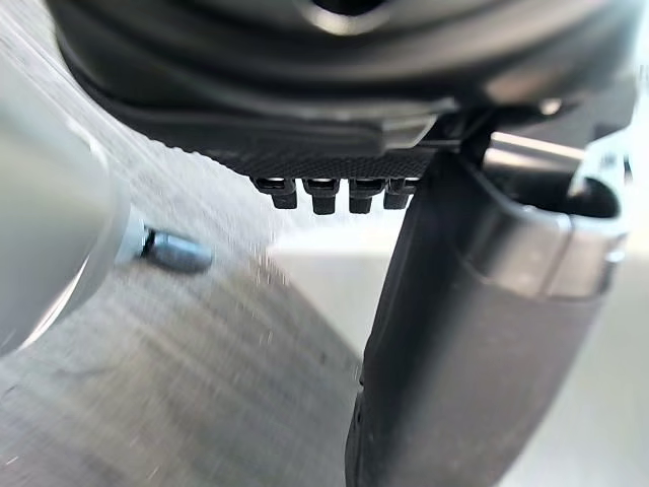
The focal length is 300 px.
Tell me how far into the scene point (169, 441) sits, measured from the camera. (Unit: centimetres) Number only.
57.2
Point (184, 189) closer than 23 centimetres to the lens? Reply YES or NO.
NO
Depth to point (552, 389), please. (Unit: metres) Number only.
0.048
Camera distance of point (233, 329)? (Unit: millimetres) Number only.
625
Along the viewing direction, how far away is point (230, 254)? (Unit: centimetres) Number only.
61.8
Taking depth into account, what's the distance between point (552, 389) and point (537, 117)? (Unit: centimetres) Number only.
4.1
